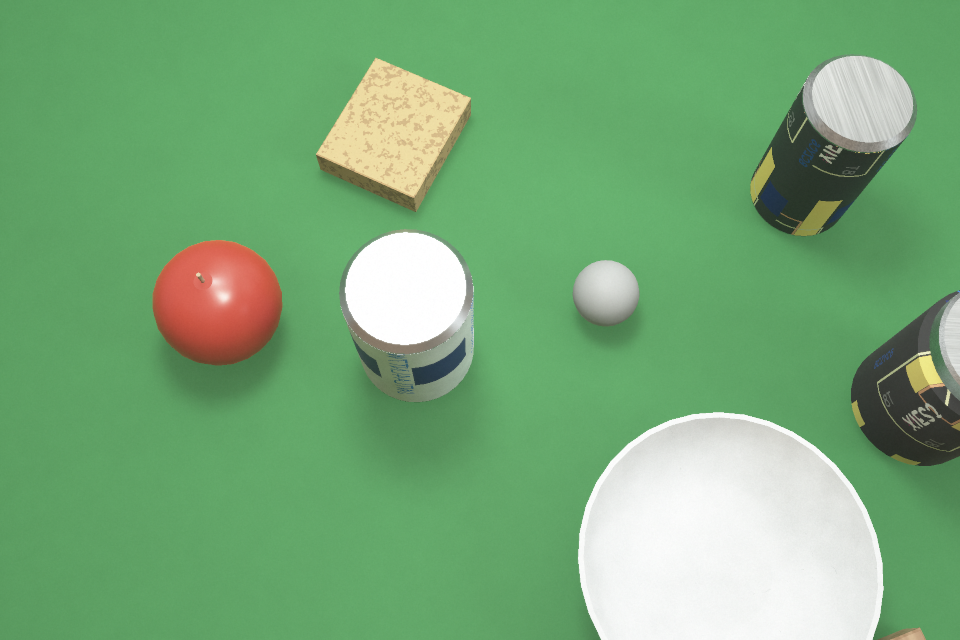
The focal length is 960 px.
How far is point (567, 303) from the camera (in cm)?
63.9
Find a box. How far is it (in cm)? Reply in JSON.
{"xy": [394, 134], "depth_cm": 65.6}
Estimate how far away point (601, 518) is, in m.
0.560
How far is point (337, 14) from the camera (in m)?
0.716
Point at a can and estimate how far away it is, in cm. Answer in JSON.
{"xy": [832, 143], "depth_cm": 54.7}
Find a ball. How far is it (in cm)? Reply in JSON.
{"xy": [606, 293], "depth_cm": 59.7}
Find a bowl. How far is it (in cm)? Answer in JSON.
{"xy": [728, 538], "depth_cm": 58.3}
